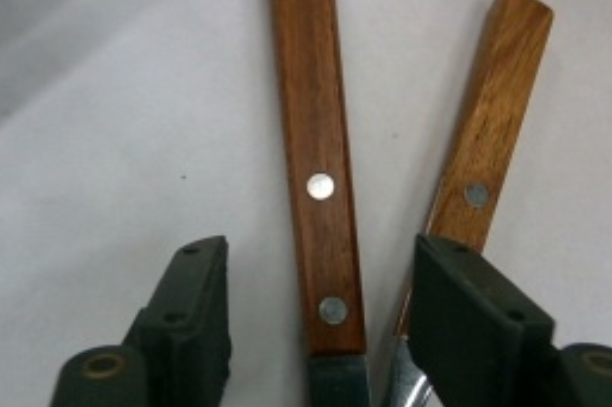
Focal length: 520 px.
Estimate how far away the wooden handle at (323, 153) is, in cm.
11.9
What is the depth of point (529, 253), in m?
0.14
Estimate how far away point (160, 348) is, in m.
0.07
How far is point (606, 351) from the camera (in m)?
0.07
